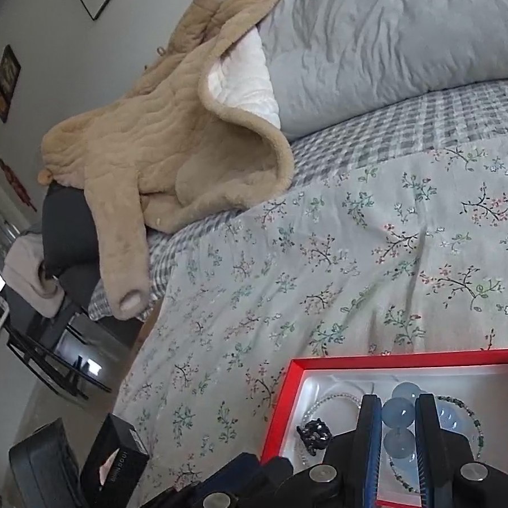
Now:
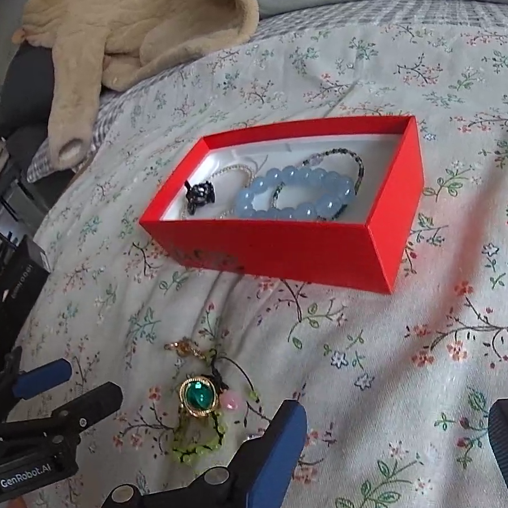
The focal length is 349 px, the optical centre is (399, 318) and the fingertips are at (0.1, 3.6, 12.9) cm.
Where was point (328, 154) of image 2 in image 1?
[446, 389]
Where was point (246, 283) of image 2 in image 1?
out of view
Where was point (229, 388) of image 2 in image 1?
out of view
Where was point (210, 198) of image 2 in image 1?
[329, 440]
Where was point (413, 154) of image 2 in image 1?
out of view
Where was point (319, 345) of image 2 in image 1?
out of view
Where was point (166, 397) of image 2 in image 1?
out of view
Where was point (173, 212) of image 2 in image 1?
[291, 450]
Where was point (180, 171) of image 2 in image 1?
[283, 401]
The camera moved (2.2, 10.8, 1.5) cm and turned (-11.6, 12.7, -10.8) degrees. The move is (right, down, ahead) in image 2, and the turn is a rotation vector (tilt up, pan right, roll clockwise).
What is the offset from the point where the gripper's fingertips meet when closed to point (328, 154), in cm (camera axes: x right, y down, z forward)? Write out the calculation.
Same point in image 1: (446, 389)
Lens distortion: too large to triangulate
Depth ≈ 20.4 cm
Right of the camera ≈ -4.6 cm
Down from the camera ≈ -10.6 cm
From the fingertips = (right, down, depth) - fingertips = (-4.6, -10.6, 20.4) - (0.1, 3.6, 12.9) = (-4.7, -14.2, 7.5) cm
If I closed now, would that point be between the fingertips? no
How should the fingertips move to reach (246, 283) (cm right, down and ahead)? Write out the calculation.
Same point in image 1: out of view, so can't triangulate
Depth ≈ 21.5 cm
Right of the camera ≈ -10.2 cm
Down from the camera ≈ -2.3 cm
From the fingertips = (right, down, depth) - fingertips = (-10.2, -2.3, 21.5) - (0.1, 3.6, 12.9) = (-10.3, -5.9, 8.6) cm
If I closed now, would that point be between the fingertips? no
